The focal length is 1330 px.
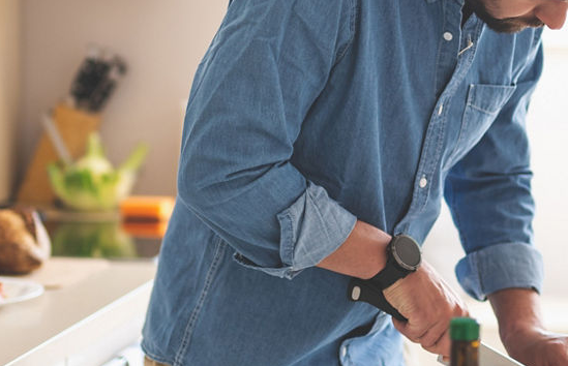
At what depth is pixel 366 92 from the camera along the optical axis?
1.73 m

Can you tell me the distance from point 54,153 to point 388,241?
7.39 feet

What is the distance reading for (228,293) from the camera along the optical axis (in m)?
1.82

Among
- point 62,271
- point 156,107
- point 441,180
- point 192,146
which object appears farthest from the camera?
point 156,107

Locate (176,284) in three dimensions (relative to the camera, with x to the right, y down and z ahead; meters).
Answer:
(-0.15, 0.14, 1.88)

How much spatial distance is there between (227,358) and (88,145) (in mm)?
2011

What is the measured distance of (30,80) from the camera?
3.87 meters

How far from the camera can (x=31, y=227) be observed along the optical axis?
2759mm

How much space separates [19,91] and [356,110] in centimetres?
228

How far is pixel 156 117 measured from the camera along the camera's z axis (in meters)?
3.84

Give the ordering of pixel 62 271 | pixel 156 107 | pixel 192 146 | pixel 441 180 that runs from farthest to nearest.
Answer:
pixel 156 107 → pixel 62 271 → pixel 441 180 → pixel 192 146

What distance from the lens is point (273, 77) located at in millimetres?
1608

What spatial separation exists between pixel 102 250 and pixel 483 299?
3.71ft

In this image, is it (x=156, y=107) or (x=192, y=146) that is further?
(x=156, y=107)

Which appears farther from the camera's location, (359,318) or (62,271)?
(62,271)

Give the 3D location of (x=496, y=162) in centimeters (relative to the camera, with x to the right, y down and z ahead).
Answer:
(34, -3, 212)

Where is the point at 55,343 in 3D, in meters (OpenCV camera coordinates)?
(-0.37, 0.26, 2.15)

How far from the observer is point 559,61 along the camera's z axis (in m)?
3.91

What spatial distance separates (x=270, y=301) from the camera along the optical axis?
1810mm

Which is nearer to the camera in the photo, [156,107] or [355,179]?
[355,179]

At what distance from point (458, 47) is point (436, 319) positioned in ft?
1.32

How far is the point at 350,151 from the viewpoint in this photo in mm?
1757

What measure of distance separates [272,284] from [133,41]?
2.14 meters
